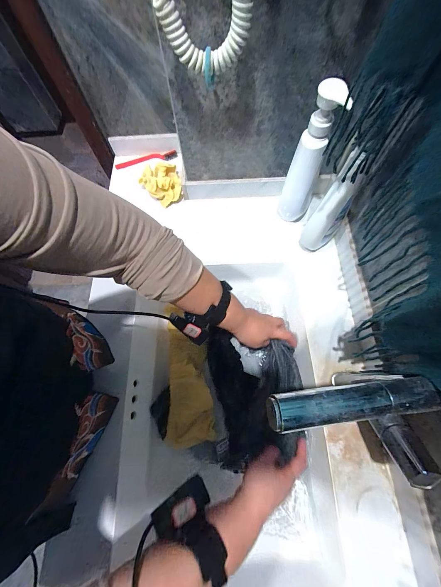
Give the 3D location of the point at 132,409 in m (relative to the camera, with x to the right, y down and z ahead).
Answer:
(-0.165, 0.217, 0.451)

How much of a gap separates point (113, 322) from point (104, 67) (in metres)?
0.51

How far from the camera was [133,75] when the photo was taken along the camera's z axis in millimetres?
496

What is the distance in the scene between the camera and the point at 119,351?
1.531ft

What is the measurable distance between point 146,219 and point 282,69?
313mm

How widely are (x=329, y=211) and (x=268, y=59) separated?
0.794 feet

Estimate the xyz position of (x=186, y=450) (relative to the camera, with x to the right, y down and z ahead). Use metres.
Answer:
(-0.066, 0.304, 0.468)

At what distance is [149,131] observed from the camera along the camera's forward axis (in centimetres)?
60.8

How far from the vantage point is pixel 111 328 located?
47.6cm

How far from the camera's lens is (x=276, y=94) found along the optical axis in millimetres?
393

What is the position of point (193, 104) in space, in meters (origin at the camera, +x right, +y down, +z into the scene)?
(-0.046, -0.321, 0.410)

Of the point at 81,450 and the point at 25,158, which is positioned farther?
the point at 81,450

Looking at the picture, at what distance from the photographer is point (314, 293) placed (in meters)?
0.52

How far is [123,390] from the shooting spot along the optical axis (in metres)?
0.44

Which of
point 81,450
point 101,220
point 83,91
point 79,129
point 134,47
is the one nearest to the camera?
point 101,220

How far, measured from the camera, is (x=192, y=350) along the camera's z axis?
53.9 centimetres

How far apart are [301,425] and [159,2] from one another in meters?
0.46

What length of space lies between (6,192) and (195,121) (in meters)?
0.37

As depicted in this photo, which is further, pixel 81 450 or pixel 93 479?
pixel 93 479

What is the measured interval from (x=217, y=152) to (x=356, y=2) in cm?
27.2

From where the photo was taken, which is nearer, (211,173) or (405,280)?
(405,280)

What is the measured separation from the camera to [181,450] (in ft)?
1.53

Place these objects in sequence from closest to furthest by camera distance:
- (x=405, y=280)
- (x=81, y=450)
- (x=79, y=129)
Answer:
(x=405, y=280)
(x=81, y=450)
(x=79, y=129)
